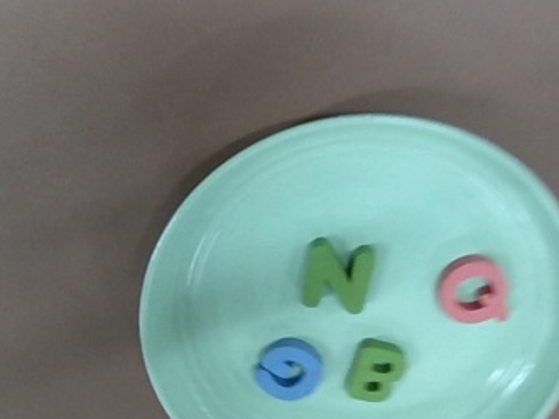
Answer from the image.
farther one between point (245, 32) and point (475, 369):
point (475, 369)
depth reading for point (482, 136):
27.9 cm
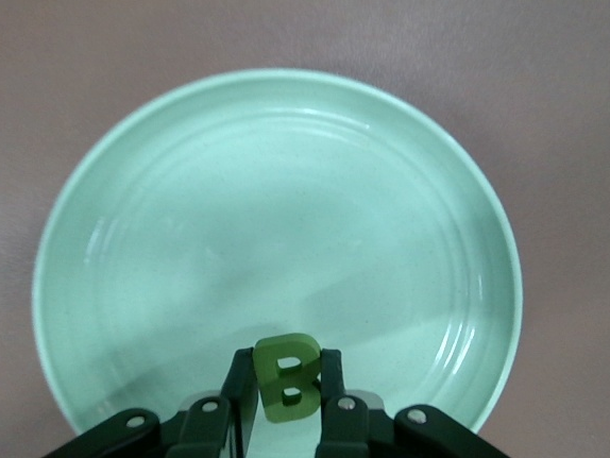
depth reading for point (399, 440):
10.7 cm
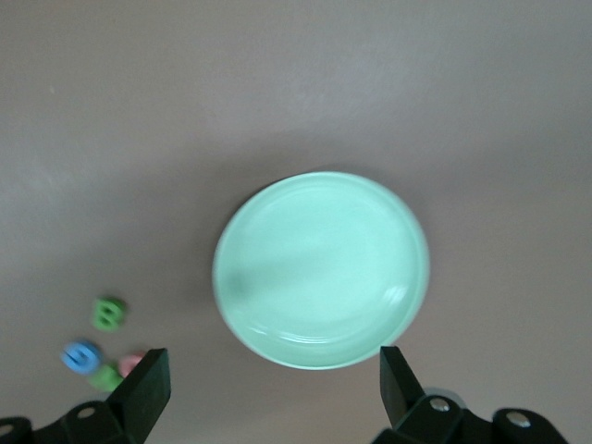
depth reading for point (132, 61):
30.3 cm
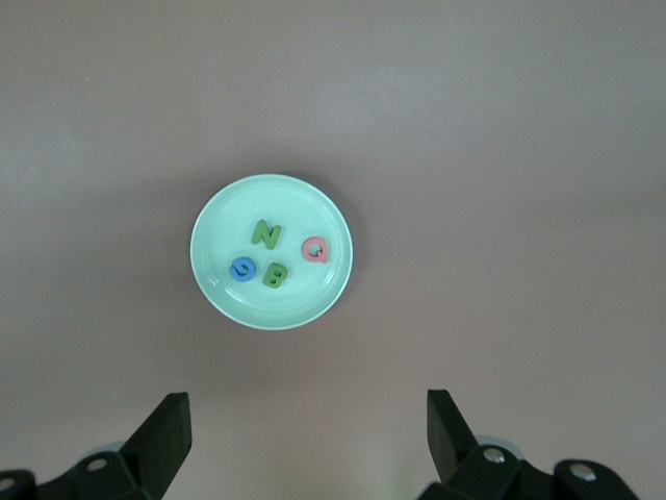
depth reading for point (317, 234):
51.2 cm
